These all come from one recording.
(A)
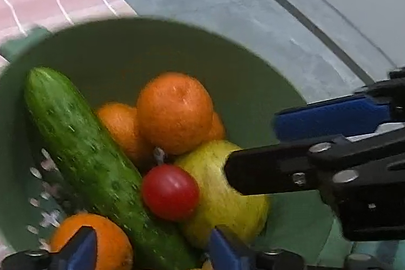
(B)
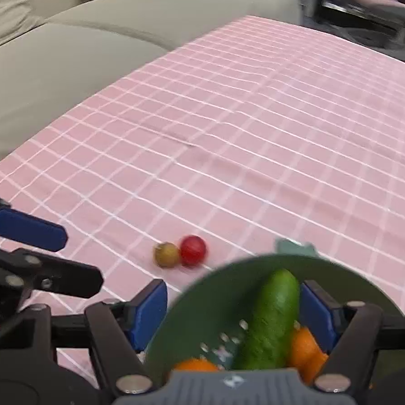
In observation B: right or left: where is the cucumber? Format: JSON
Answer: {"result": "right"}
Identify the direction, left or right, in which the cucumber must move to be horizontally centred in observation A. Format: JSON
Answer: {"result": "right"}
